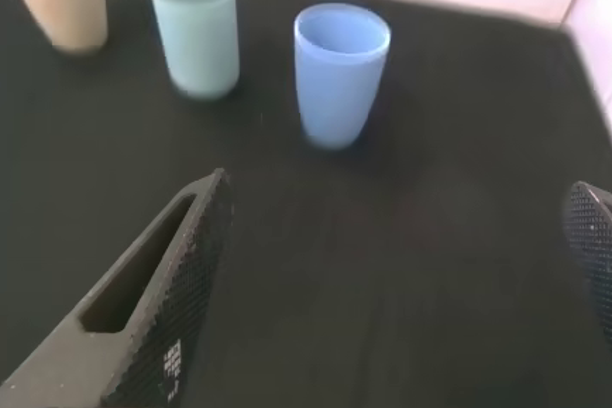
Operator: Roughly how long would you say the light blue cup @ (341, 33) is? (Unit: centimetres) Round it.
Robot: 12 centimetres
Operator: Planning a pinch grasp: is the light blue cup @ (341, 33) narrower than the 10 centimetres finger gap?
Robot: yes
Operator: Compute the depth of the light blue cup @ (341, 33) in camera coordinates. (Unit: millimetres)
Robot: 403 millimetres
